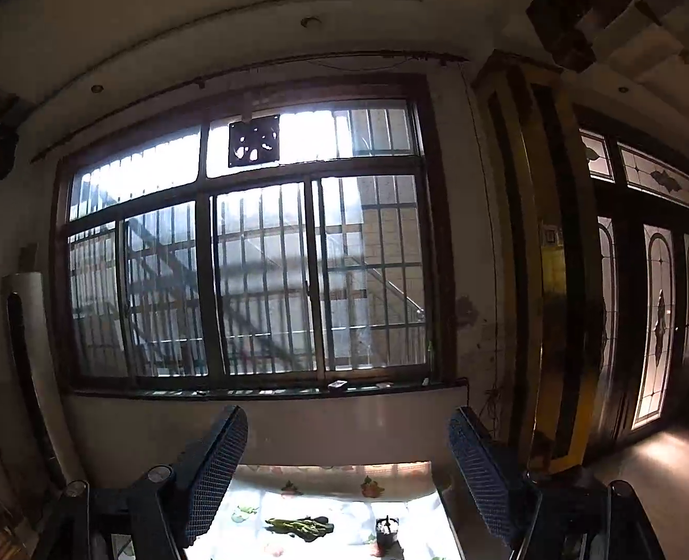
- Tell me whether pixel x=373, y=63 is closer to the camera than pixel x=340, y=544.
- No
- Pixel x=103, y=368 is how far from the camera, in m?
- Roughly 1.7m
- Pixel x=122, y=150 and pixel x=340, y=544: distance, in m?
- Roughly 2.4m
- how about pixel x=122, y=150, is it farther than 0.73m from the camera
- Yes
